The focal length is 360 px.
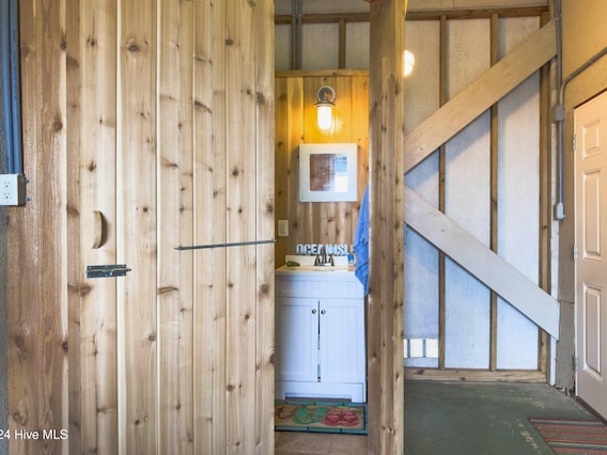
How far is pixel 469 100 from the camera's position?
2.91 metres

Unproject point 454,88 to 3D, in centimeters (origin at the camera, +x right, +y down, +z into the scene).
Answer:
(131, -121, 310)

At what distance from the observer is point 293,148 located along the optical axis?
3.14 meters

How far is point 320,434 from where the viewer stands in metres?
2.31

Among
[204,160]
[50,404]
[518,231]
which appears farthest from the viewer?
[518,231]

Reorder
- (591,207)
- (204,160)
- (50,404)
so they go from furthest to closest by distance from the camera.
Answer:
1. (591,207)
2. (204,160)
3. (50,404)

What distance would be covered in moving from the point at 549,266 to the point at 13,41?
3627 mm

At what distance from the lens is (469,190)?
3.09 m

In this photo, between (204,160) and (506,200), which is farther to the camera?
(506,200)

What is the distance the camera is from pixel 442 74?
9.98 feet

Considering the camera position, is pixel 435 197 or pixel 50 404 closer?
pixel 50 404

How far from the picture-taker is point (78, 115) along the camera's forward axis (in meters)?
1.36

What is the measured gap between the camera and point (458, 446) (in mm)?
2164

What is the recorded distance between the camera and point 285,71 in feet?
10.4

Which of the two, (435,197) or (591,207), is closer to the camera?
(591,207)

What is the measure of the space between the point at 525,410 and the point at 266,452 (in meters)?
1.94

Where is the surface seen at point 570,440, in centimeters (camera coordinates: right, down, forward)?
(166, 132, 220)

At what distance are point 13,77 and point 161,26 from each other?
0.57m

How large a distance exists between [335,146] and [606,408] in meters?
2.67

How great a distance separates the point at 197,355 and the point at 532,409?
8.07 ft

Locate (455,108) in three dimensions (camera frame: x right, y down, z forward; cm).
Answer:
(124, -97, 292)

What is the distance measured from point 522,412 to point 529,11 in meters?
3.20

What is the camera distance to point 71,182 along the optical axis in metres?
1.36
